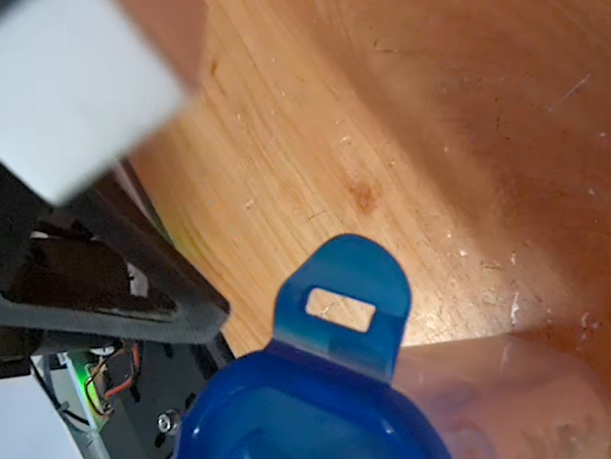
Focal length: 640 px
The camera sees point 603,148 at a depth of 23.5 cm.
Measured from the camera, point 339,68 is 32.2 cm away.
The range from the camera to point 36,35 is 8.4 cm.
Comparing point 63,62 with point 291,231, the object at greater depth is point 291,231.
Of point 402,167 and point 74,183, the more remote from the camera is point 402,167.
